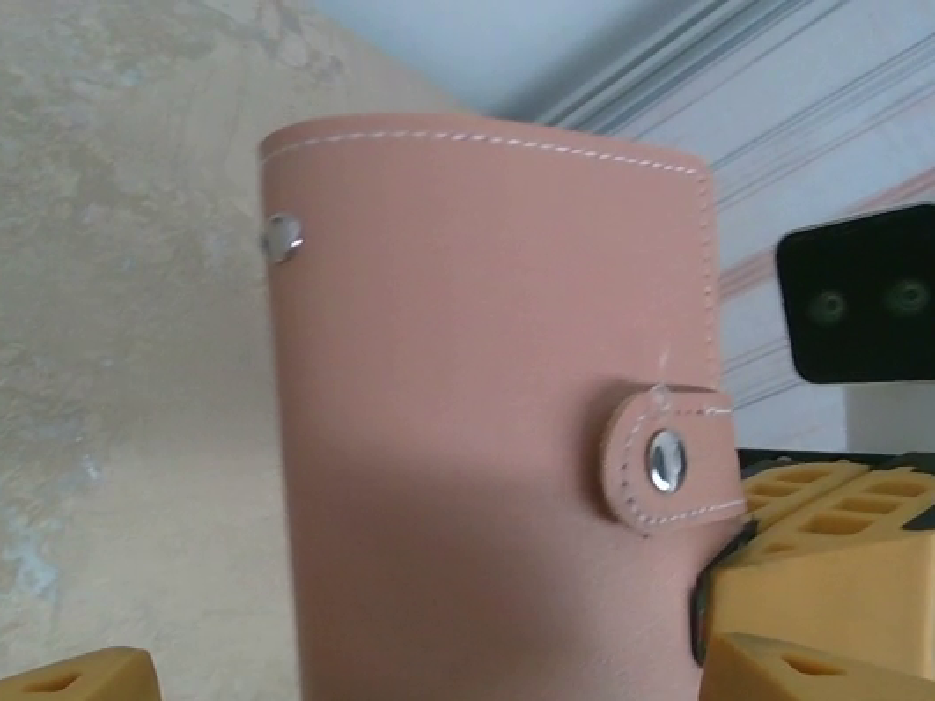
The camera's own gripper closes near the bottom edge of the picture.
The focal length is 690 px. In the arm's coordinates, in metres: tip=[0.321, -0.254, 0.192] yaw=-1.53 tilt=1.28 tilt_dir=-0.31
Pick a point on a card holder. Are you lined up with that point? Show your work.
Card holder: pixel (478, 441)
Where the gripper would land if lowered straight down: (423, 668)
Error right in the picture ~ -0.008 m (measured parallel to the ground, though from here the point appears right of the landing spot)
Error up in the picture ~ 0.026 m
Picture right, in the arm's axes = (cos(yaw), sin(yaw)) = (cos(-1.53), sin(-1.53)) = (0.041, -0.999)
Picture up, in the arm's axes = (-sin(yaw), cos(yaw)) = (0.999, 0.041)
Move = error right * picture right + error up * picture up = -0.008 * (0.041, -0.999) + 0.026 * (0.999, 0.041) = (0.026, 0.009) m
Goal = tip + move = (0.321, -0.254) + (0.026, 0.009) = (0.347, -0.245) m
Distance to move = sqrt(0.026**2 + 0.009**2) = 0.028 m
Lined up (within 0.02 m)? 0.028 >= 0.02, so no
